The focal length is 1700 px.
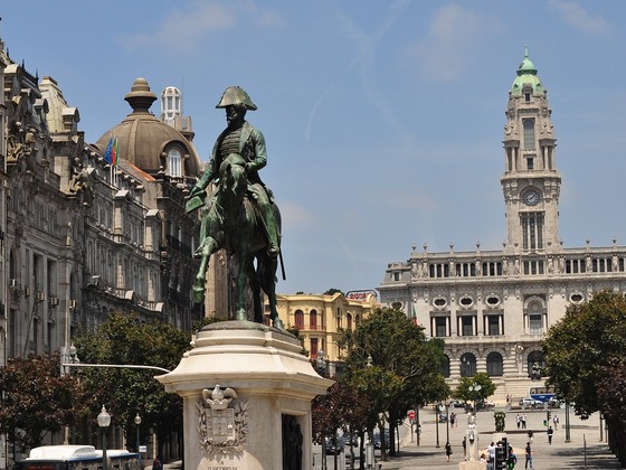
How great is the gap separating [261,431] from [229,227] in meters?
3.43

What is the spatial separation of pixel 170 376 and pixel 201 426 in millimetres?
934

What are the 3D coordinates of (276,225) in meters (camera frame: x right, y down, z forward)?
(-0.60, -0.16, 27.87)

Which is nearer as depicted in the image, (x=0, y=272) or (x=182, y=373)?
(x=182, y=373)

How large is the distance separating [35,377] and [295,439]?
46.0 meters

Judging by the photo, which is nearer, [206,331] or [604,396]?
[206,331]

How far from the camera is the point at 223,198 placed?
27087 mm

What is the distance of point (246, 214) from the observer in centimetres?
2718

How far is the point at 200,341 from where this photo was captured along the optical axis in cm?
2630

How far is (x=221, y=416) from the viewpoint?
25.7 m

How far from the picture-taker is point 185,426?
1042 inches

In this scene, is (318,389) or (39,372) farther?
(39,372)

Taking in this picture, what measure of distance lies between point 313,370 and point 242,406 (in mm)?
2447

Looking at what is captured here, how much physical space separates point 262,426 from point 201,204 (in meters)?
4.07

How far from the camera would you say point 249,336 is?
85.6 ft

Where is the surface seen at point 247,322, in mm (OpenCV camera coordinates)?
(-1009, 1354, 26261)

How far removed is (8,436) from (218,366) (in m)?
50.2

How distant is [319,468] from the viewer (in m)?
75.9

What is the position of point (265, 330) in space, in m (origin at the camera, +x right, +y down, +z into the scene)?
(-0.73, 1.48, 26.31)

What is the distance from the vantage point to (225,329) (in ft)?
85.9

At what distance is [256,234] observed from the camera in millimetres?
27621
